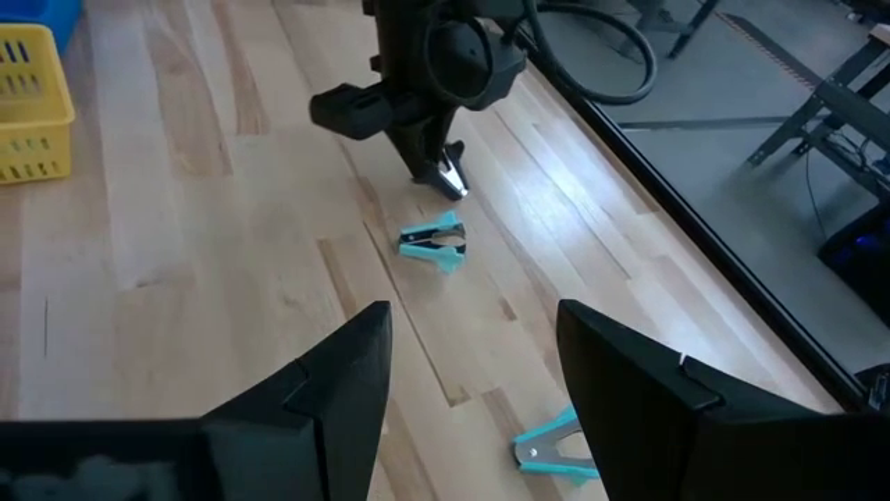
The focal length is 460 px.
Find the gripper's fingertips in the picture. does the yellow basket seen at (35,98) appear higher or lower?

higher

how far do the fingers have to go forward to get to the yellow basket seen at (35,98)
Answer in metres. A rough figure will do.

0.27m

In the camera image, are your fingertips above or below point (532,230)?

below

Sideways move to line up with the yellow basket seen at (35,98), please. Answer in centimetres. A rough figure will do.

33cm left

